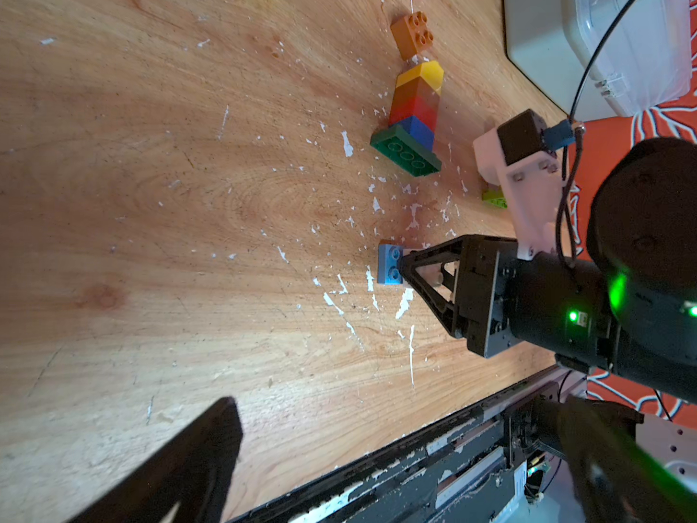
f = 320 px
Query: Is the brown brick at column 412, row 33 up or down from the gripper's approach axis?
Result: up
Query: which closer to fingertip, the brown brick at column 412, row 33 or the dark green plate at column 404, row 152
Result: the dark green plate
